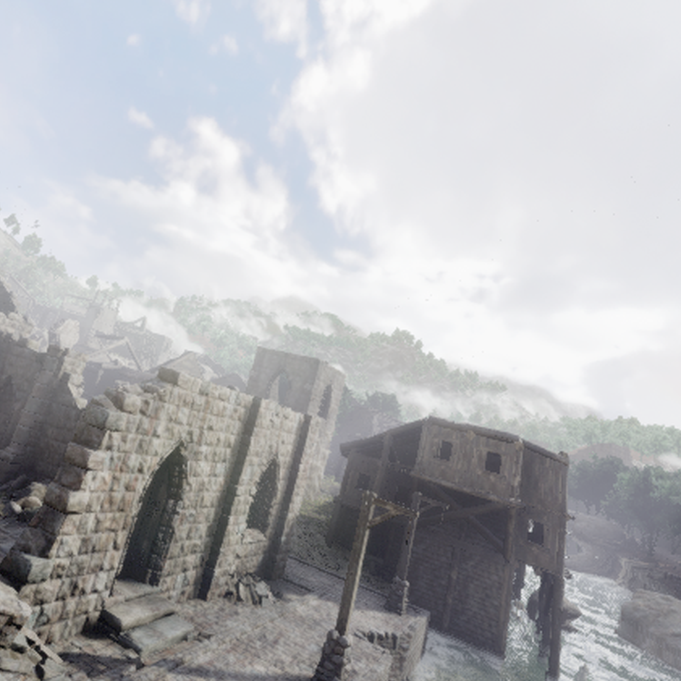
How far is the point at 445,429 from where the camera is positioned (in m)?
28.7

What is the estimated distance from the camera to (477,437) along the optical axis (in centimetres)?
2824

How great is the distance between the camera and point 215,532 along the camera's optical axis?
1797 cm

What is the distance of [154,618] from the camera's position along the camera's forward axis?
46.8 ft

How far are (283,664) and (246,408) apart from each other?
736cm

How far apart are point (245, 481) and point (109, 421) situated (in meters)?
7.35

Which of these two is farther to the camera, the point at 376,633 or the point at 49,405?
the point at 49,405

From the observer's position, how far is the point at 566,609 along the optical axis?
39.9 meters

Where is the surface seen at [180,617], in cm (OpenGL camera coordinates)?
(-477, -796, -1569)

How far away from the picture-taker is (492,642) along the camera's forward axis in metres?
27.7

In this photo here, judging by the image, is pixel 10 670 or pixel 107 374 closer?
pixel 10 670

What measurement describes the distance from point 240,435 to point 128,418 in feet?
19.7

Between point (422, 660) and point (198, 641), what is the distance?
12684mm

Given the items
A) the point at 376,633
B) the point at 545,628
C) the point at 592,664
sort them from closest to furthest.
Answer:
the point at 376,633
the point at 545,628
the point at 592,664

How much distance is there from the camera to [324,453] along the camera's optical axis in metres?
45.0

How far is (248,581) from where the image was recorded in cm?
1967

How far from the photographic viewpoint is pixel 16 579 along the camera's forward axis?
10927 mm

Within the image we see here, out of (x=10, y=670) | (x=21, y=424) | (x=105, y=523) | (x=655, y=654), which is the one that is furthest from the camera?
(x=655, y=654)

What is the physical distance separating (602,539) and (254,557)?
260ft

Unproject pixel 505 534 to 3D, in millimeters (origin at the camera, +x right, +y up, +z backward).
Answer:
(7797, -9290, -27892)

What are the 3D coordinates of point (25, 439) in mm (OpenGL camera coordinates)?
(-13549, -4215, -21332)

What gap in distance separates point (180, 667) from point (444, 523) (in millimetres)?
19075

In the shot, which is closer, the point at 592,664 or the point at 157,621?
the point at 157,621
